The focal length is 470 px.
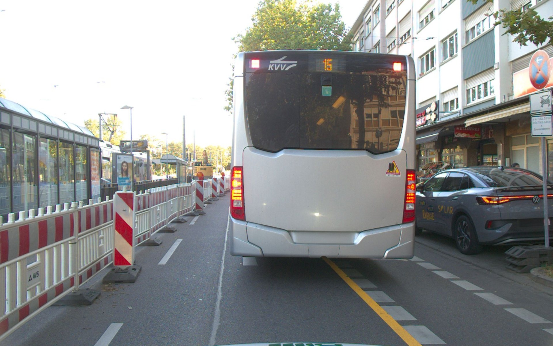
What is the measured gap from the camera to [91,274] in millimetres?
5972

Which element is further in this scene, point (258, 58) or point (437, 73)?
point (437, 73)

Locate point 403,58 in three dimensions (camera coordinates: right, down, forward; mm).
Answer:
(1630, -1409, 6171)

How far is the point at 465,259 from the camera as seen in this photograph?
338 inches

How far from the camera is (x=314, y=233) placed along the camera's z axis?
19.9 feet

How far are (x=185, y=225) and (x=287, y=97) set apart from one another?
818 centimetres

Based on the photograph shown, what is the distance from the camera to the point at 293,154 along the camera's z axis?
6.08 meters

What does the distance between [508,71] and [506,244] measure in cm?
1318

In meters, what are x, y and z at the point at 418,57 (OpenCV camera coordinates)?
(1.81, -1.40, 6.10)

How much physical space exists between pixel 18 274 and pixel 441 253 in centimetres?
753

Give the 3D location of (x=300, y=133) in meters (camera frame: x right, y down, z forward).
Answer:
(0.25, -0.46, 6.08)

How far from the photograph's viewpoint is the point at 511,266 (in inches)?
297

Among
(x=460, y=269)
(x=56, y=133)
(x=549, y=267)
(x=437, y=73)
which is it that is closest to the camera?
(x=549, y=267)

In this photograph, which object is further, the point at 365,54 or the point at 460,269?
the point at 460,269

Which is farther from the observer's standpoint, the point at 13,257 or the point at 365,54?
the point at 365,54

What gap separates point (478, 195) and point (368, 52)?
3955 millimetres

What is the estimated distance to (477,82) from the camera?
852 inches

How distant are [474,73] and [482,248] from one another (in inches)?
596

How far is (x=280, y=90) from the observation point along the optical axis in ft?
20.1

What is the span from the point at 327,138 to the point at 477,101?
59.0 ft

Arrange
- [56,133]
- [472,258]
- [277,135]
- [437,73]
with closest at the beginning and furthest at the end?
[277,135], [472,258], [56,133], [437,73]

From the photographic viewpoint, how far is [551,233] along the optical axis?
8085mm

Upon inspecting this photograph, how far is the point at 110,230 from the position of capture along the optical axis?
690 centimetres
